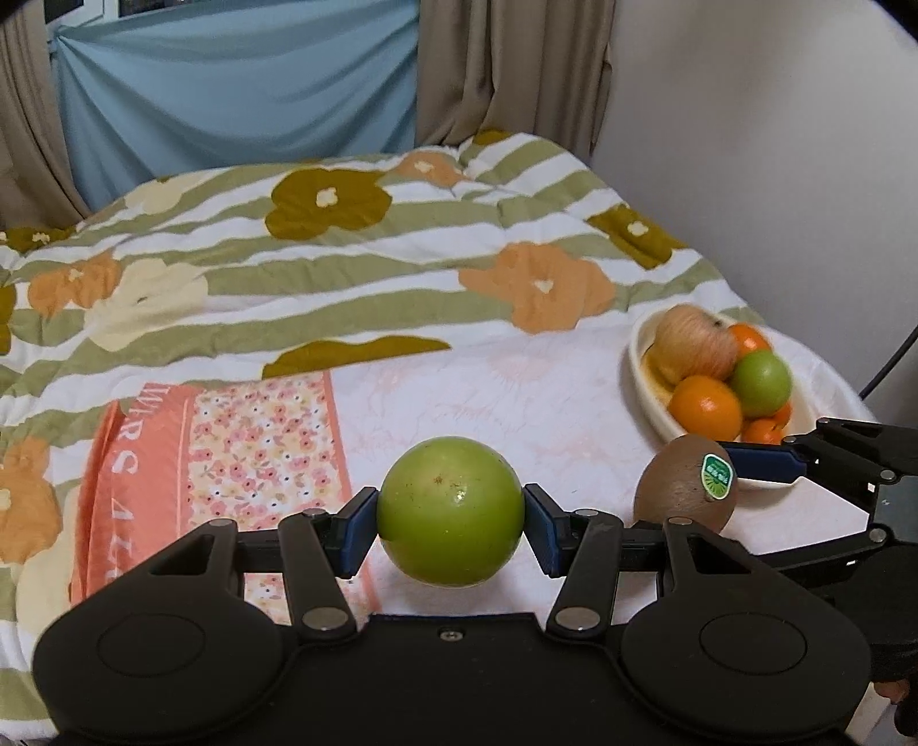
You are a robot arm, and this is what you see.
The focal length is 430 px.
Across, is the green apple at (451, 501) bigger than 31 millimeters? Yes.
